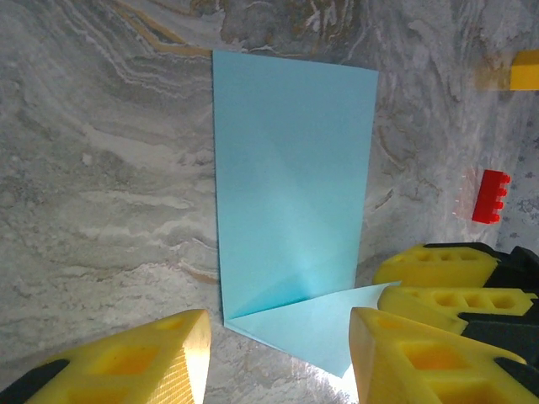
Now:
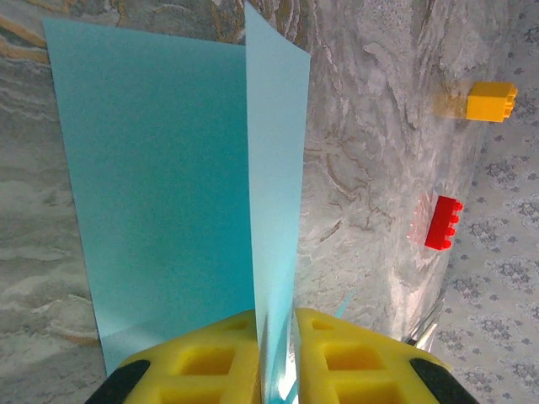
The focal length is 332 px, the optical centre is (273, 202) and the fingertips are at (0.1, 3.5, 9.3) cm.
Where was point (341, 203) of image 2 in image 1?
[392, 172]
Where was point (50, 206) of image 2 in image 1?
[181, 166]
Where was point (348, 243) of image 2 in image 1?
[399, 212]
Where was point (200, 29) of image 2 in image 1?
[279, 20]
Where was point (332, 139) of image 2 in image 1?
[382, 112]
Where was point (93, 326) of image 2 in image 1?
[208, 267]
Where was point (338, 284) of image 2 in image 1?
[391, 251]
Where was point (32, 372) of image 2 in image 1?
[170, 297]
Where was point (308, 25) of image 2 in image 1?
[361, 9]
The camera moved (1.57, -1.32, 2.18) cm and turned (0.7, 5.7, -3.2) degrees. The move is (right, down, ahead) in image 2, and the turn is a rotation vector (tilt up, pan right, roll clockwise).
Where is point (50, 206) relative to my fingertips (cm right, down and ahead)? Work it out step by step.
Match in image 1: (181, 166)
Lens distortion: small
Corrected for the turn = (181, 166) rotated by (-0.7, -5.7, 3.2) degrees = (147, 163)
Shift in x = 147 - 50 = 97 px
Pixels from centre = 147 - 273 = -126 px
Depth = (focal length · move right - pixels from centre · move ahead) / shift = (332 · 1.57 - (-126) · 2.18) / 97 = (521.24 - (-274.68)) / 97 = 795.92 / 97 = 8.2 cm
Right of the camera = (x - centre x) · depth / focal length = (50 - 273) · 8.2 / 332 = -5.5 cm
Down from the camera = (y - centre y) · depth / focal length = (206 - 202) · 8.2 / 332 = 0.1 cm
Offset = (right, down, depth) - fingertips = (-5.5, 0.1, 8.2) - (0.1, 3.5, 9.3) = (-5.6, -3.4, -1.1) cm
Between the fingers? no
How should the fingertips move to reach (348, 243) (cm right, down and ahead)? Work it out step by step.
Match in image 1: (399, 212)
Lens distortion: small
Corrected for the turn = (399, 212) rotated by (-0.7, -5.7, 3.2) degrees = (362, 222)
Shift in y = 222 - 243 = -21 px
Pixels from centre = 222 - 202 = 20 px
Depth = (focal length · move down - pixels from centre · move ahead) / shift = (332 · (-1.32) - 20 · 2.18) / (-21) = (-438.24 - 43.6) / (-21) = -481.84 / (-21) = 22.9 cm
Right of the camera = (x - centre x) · depth / focal length = (348 - 273) · 22.9 / 332 = 5.2 cm
Down from the camera = (y - centre y) · depth / focal length = (243 - 202) · 22.9 / 332 = 2.8 cm
Offset = (right, down, depth) - fingertips = (5.2, 2.8, 22.9) - (0.1, 3.5, 9.3) = (5.1, -0.7, 13.6) cm
Between the fingers? no
